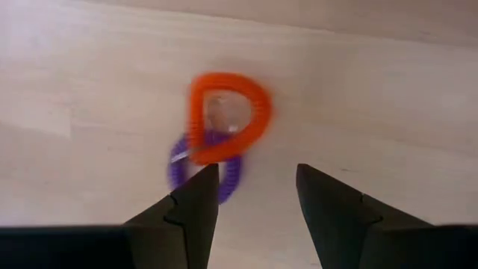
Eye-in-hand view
Question: In the gripper's own coordinates, how far up or down is the purple coil at (214, 137) from its approach axis?
Answer: Looks like 0.002 meters up.

Question: With respect to the gripper, is the purple coil at (214, 137) located on the left or on the right?
Answer: Left!

Question: Is the purple coil at (214, 137) beyond where the jaws end up after a 0.02 meters advance along their pointing direction? (yes/no)
Answer: yes

